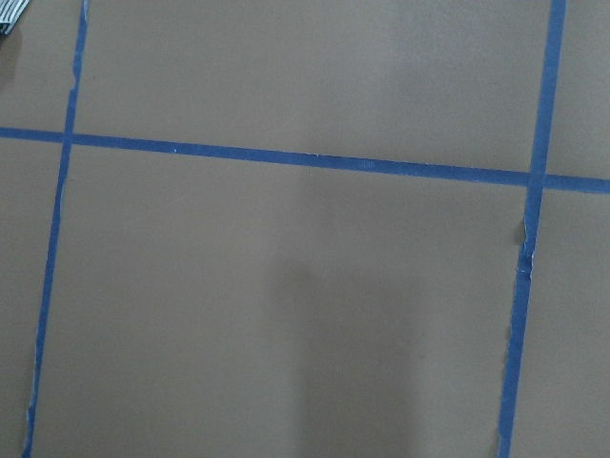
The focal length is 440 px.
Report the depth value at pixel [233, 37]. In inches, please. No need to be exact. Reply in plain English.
The distance between the lens and pixel [233, 37] is 15 in.
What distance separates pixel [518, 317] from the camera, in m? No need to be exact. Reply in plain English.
Seen from the camera, pixel [518, 317] lies at a depth of 0.32 m.
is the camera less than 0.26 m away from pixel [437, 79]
No
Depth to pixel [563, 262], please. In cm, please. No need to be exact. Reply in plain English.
The depth of pixel [563, 262] is 31 cm.
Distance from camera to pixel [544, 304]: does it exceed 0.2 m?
Yes
